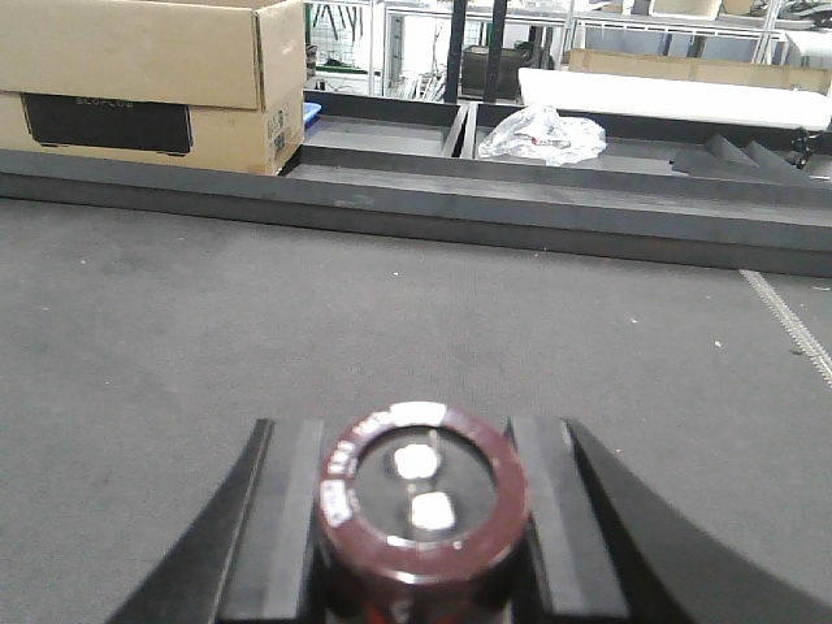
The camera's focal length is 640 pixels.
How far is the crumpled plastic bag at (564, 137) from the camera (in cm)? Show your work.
Physical span ≈ 28.9 cm
Endpoints: (492, 129), (606, 142)
Span in pixels = √((606 - 492)² + (142 - 129)²) = 115 px
Depth = focal length · physical span / span in pixels = 640 · 28.9 / 115 = 160.8 cm
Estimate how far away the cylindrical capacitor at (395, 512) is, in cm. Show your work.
Physical span ≈ 2.7 cm
Endpoints: (317, 512), (528, 512)
Span in pixels = 528 - 317 = 211 px
Depth = focal length · physical span / span in pixels = 640 · 2.7 / 211 = 8.2 cm
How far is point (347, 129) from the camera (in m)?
1.80
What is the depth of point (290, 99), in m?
1.09
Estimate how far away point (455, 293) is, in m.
0.83
